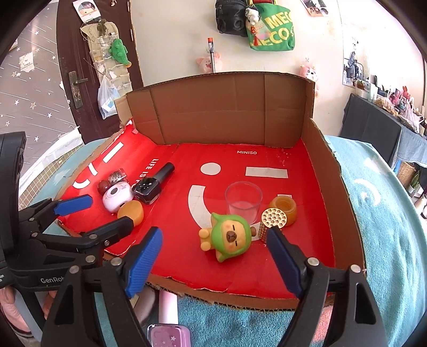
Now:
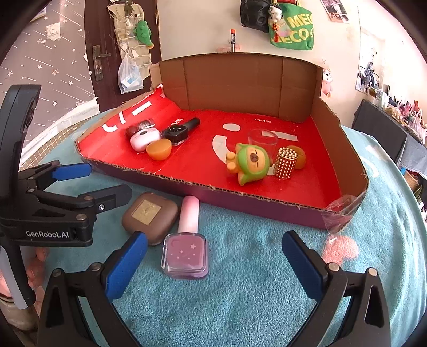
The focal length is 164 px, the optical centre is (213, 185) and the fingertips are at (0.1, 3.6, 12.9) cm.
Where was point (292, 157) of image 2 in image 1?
[279, 221]
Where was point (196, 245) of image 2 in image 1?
[176, 337]
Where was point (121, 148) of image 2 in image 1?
[95, 207]
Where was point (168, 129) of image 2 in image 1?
[139, 184]
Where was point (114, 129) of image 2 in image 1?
[86, 183]
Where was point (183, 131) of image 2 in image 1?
[154, 188]
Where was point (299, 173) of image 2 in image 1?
[289, 231]
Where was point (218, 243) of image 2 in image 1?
[199, 327]
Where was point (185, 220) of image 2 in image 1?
[164, 310]
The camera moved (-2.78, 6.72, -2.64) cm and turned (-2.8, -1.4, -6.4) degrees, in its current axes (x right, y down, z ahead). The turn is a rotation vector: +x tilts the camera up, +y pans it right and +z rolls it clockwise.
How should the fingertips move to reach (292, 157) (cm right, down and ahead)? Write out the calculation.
Same point in image 1: (279, 221)
Lens distortion: too large to triangulate
Depth ≈ 16.8 cm
Right of the camera ≈ 8.9 cm
Down from the camera ≈ -3.2 cm
Offset = (right, down, depth) - fingertips = (8.9, -3.2, 16.8) - (0.1, 3.6, 12.9) = (8.8, -6.8, 3.9) cm
If I closed now, would that point be between the fingertips? no
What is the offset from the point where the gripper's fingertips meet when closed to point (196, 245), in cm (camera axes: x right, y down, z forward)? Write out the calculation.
Same point in image 1: (176, 337)
Lens distortion: too large to triangulate
Depth ≈ 11.8 cm
Right of the camera ≈ -1.3 cm
Down from the camera ≈ 4.5 cm
Offset = (right, down, depth) - fingertips = (-1.3, 4.5, 11.8) - (0.1, 3.6, 12.9) = (-1.4, 0.9, -1.1) cm
If I closed now, would that point be between the fingertips? yes
